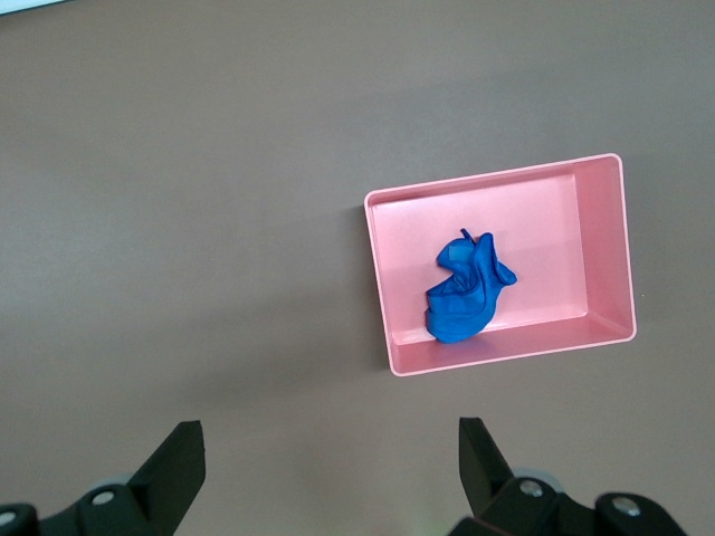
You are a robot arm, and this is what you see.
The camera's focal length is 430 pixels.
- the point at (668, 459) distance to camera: 67.2 centimeters.
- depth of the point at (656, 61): 59.9 centimeters.
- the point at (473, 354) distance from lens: 58.4 centimeters.
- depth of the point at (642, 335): 64.8 centimeters.
